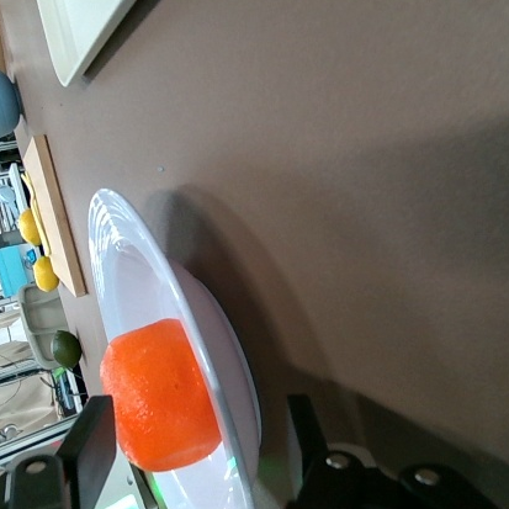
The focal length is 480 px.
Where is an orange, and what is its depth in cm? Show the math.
Location: (166, 423)
Edges: (136, 331), (178, 468)
Size in pixels = √((178 − 136)² + (468 − 331)²) = 143 px
Actual size ≈ 6.7 cm
Depth = focal length × actual size / size in pixels = 480 × 6.7 / 143 = 22.5 cm
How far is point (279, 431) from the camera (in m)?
0.210
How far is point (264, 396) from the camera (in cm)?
21.5
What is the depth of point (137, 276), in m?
0.289
